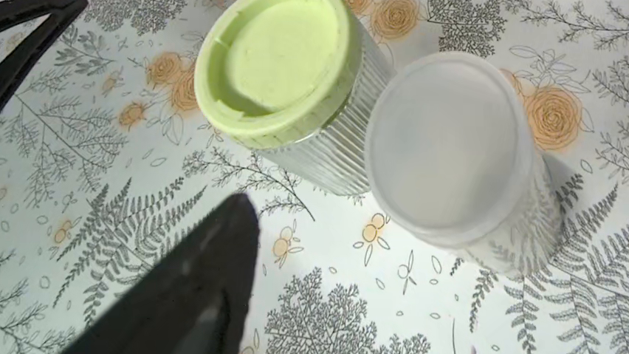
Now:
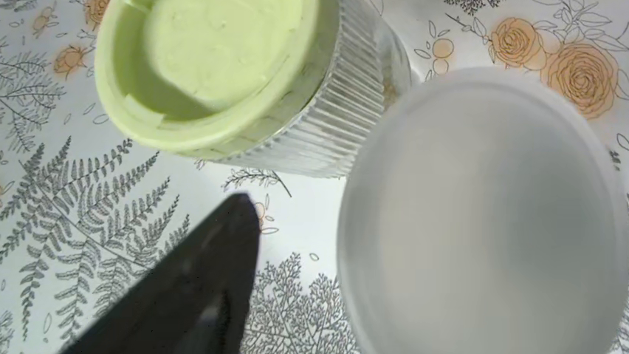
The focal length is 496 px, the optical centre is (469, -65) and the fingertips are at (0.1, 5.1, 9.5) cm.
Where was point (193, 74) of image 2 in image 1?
[260, 89]
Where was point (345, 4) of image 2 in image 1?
[366, 48]
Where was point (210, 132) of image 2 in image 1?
[273, 123]
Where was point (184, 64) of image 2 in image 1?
[254, 82]
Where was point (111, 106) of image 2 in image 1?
[206, 110]
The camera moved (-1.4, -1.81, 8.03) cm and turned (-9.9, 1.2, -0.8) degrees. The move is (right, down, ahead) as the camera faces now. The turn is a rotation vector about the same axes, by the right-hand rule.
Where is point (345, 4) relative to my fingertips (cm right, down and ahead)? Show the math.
Match in image 1: (366, 48)
Lens distortion: small, but non-square pixels can throw off triangulation
Depth ≈ 18.5 cm
Right of the camera ≈ -4.6 cm
Down from the camera ≈ 2.4 cm
From the fingertips = (right, down, depth) - fingertips = (-4.6, 2.4, 18.5) - (0.1, 5.1, 9.5) = (-4.7, -2.7, 9.0) cm
Would the fingertips close on that exact spot? no
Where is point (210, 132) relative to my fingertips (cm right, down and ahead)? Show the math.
Match in image 1: (273, 123)
Lens distortion: small
Without the rotation = (273, 123) rotated by (9.9, -1.2, 0.8) degrees = (269, 29)
Disparity in y = 29 - 132 = -103 px
Pixels from centre = 29 - (-65) = 94 px
Depth = (focal length × move down - pixels from centre × move ahead) / disparity = (496 × (-1.81) - 94 × 8.03) / (-103) = (-897.76 - 754.82) / (-103) = -1652.58 / (-103) = 16.0 cm
Right of the camera ≈ -8.4 cm
Down from the camera ≈ 5.9 cm
From the fingertips = (right, down, depth) - fingertips = (-8.4, 5.9, 16.0) - (0.1, 5.1, 9.5) = (-8.5, 0.8, 6.5) cm
Would the fingertips close on that exact spot? no
